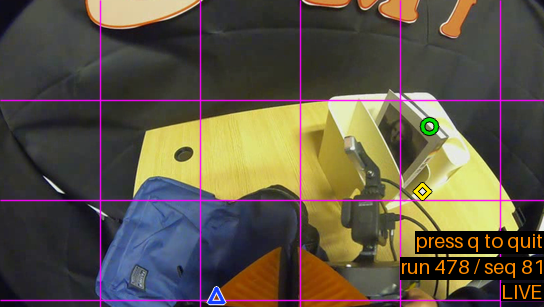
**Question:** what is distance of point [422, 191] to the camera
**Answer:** 48.3 cm

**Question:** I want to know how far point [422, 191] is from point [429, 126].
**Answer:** 27.5 cm

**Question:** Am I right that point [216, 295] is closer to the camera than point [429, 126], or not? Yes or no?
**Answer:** yes

